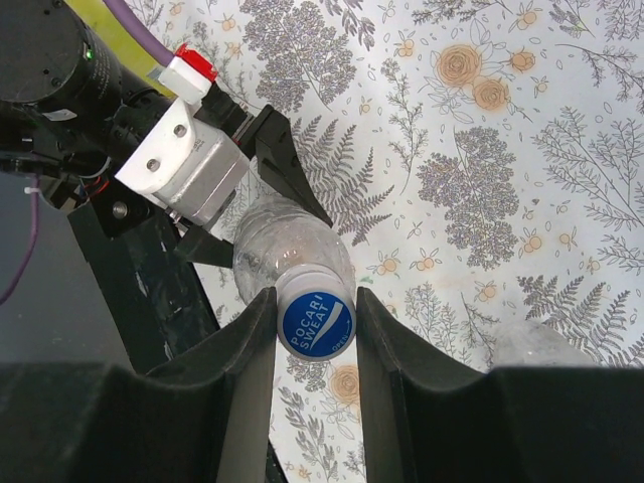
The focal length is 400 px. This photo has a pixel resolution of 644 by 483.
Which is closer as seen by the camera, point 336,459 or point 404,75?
point 336,459

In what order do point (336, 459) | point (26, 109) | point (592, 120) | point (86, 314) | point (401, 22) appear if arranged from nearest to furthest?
point (336, 459) → point (26, 109) → point (592, 120) → point (401, 22) → point (86, 314)

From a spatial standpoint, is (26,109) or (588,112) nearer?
(26,109)

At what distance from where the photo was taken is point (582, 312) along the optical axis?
0.348 meters

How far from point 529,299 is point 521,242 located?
0.053 metres

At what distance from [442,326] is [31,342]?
507 mm

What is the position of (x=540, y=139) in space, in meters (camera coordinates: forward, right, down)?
(0.353, 0.197, -0.096)

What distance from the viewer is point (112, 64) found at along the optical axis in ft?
0.681

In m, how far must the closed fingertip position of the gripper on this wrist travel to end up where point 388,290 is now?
0.249

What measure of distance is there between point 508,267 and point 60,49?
1.185 ft

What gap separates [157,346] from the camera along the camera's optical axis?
45.4 cm

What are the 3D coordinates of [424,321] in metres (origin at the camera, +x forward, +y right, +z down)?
(0.381, 0.098, 0.073)

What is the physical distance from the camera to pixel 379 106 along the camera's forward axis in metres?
0.386

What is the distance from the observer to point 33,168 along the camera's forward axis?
35.7 centimetres

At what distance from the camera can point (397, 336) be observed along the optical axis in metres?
0.096

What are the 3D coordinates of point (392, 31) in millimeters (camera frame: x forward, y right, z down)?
(382, 69, -208)

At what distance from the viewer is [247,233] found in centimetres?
23.1

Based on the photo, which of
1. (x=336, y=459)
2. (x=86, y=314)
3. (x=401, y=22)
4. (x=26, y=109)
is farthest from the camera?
(x=86, y=314)

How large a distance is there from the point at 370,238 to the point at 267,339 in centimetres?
30.6

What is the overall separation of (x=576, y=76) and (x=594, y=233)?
0.139 m

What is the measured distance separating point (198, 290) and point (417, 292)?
0.238 metres

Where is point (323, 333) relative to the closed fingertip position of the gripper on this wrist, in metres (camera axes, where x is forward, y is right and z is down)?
(-0.017, 0.002, 0.010)

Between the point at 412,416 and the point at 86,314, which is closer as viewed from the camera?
the point at 412,416

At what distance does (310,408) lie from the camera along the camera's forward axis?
1.331 ft

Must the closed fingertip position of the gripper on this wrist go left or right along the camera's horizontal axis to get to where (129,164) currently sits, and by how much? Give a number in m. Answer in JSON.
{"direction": "left", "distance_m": 0.089}

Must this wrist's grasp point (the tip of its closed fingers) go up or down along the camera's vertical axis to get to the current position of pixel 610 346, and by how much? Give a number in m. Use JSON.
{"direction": "down", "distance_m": 0.069}

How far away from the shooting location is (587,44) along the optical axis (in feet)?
1.122
